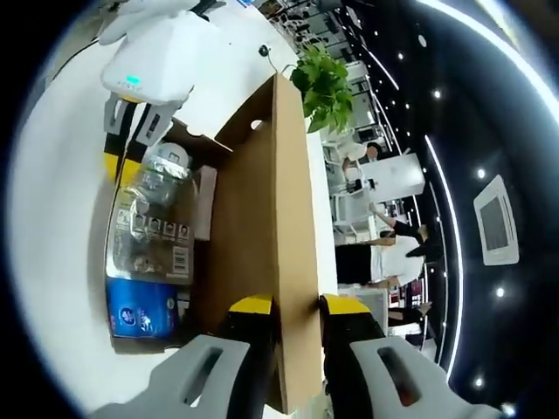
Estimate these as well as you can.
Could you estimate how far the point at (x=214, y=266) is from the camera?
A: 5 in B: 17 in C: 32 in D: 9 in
D
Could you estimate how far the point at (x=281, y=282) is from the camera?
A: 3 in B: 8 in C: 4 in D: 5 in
C
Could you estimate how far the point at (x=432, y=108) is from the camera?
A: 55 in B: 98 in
B
